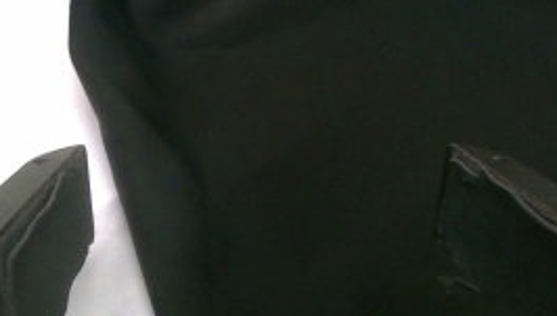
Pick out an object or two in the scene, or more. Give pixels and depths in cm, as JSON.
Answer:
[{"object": "shorts", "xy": [363, 49], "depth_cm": 15.9}]

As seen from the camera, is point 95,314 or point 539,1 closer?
point 95,314

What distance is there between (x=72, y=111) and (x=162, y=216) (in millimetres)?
41

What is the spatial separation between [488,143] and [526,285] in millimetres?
83

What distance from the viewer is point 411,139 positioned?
149 millimetres

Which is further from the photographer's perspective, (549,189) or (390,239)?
(390,239)

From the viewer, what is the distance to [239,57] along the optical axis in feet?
0.472

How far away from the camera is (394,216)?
0.135 metres

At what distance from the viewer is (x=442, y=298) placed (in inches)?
4.89

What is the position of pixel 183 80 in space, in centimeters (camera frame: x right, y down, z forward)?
(-2.9, -2.4, 13.5)

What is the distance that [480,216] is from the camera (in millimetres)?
90

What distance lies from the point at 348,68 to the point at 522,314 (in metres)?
0.094

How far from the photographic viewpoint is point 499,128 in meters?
0.160

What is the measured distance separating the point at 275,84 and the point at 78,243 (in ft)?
0.265

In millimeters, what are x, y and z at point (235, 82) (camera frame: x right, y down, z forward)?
(-14, -23, 140)

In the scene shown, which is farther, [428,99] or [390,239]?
[428,99]

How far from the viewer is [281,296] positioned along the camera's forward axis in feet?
0.396

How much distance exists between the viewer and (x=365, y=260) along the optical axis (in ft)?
0.428
